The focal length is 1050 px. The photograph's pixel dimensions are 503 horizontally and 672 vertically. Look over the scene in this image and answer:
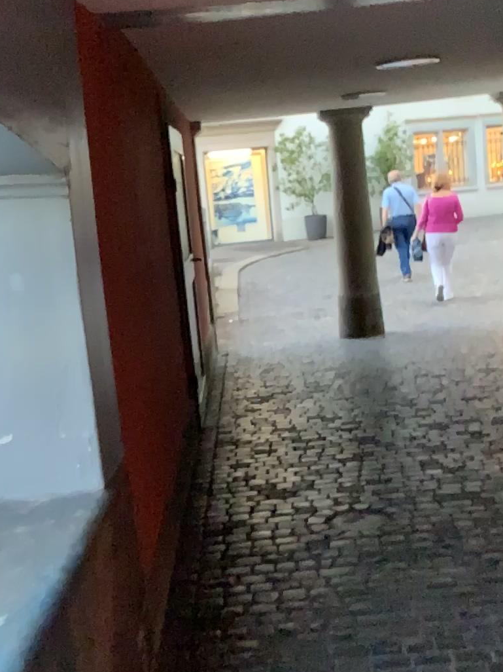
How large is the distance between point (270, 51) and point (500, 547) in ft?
7.24

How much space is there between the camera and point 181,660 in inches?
126

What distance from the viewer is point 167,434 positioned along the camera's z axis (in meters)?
4.10

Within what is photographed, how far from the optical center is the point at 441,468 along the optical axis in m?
4.98

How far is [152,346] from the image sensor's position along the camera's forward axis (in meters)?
3.96

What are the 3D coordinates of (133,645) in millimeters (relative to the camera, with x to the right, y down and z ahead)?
(-331, 863, 2933)

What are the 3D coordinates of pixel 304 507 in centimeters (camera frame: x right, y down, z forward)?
(23, 76, 463)

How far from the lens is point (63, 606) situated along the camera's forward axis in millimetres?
2145

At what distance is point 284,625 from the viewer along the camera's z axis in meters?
3.39

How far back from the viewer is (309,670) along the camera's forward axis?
306 cm

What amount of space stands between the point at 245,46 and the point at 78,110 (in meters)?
1.65

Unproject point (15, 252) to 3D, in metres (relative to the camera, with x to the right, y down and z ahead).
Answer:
(-0.61, -0.22, 2.72)

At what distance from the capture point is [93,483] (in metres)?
2.77

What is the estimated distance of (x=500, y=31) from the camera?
12.9 feet
